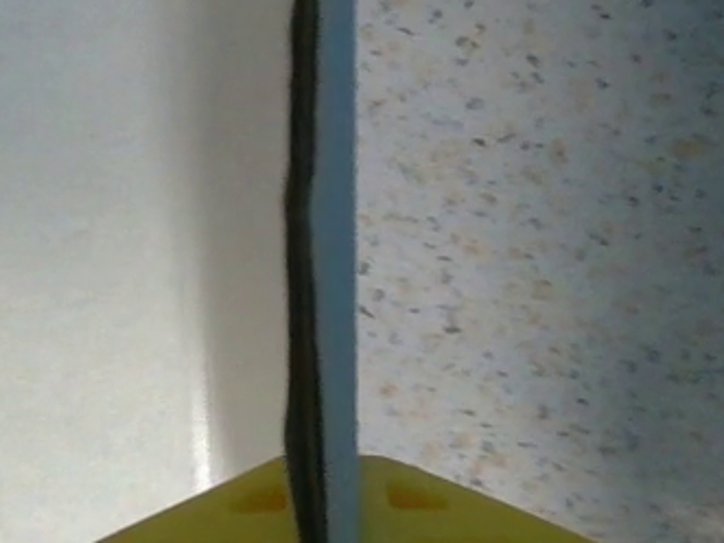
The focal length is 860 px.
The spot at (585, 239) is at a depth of 7in.
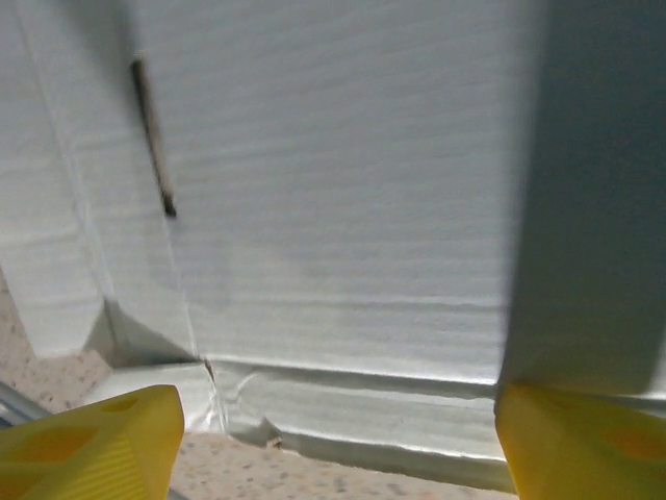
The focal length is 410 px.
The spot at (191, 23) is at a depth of 4in.
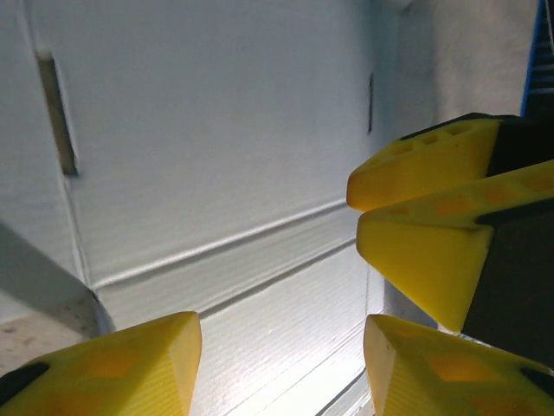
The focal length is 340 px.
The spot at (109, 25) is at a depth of 5in.
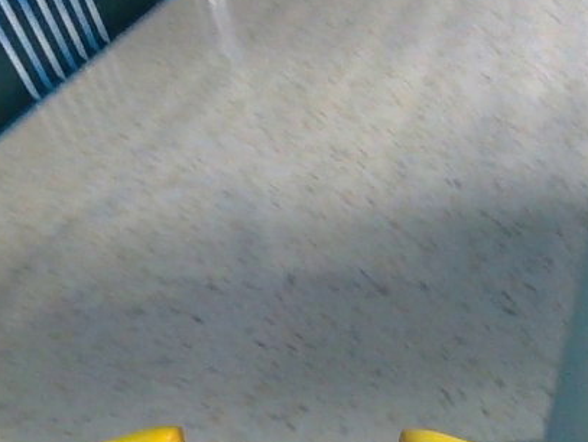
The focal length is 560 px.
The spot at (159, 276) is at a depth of 11in.
